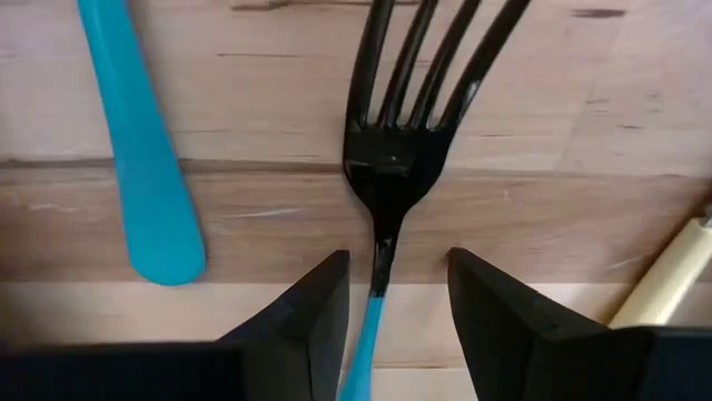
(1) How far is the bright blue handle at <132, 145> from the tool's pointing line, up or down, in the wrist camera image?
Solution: up 3.9 cm
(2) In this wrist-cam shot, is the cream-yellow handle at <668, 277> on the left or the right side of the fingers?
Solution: right
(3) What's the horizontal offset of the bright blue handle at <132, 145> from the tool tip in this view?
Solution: left 6.2 cm
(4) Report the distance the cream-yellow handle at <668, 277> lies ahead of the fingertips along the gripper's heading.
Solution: about 0.6 cm
